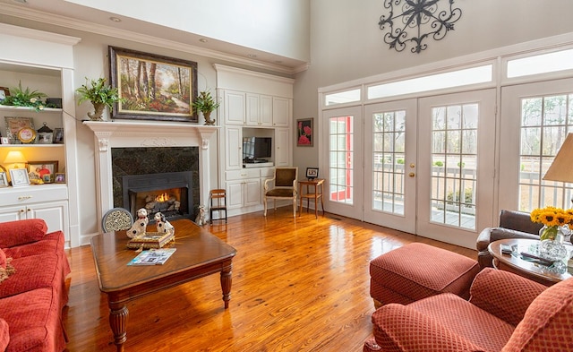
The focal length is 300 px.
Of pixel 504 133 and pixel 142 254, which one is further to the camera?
pixel 504 133

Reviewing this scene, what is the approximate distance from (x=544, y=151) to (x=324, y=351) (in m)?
3.15

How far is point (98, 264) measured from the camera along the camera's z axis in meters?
2.17

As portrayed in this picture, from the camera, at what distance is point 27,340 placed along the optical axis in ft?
4.38

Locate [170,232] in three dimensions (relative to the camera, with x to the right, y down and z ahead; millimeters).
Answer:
(-1031, 502, 2666)

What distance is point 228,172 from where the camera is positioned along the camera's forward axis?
5.48m

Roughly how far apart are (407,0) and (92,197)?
206 inches

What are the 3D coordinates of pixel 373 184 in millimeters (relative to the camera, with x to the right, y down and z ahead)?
(1443, 148, 4957)

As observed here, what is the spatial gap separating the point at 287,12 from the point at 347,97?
1885 mm

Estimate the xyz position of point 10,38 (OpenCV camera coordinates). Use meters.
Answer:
(-3.20, -1.59, 3.47)

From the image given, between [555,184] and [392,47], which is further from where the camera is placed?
[392,47]

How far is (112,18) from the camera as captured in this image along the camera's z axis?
12.5 feet

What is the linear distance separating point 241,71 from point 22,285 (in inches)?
177

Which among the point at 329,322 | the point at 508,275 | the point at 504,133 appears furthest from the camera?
the point at 504,133

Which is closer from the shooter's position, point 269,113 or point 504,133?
point 504,133

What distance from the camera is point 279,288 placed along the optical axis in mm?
2791

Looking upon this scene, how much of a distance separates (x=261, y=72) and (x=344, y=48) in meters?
1.61

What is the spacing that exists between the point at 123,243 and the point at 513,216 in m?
3.55

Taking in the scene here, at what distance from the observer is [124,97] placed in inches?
171

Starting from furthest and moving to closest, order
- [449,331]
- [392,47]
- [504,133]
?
[392,47], [504,133], [449,331]

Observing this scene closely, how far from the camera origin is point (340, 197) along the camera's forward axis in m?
5.57

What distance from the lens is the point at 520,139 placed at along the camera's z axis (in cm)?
337

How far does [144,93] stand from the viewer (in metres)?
4.49
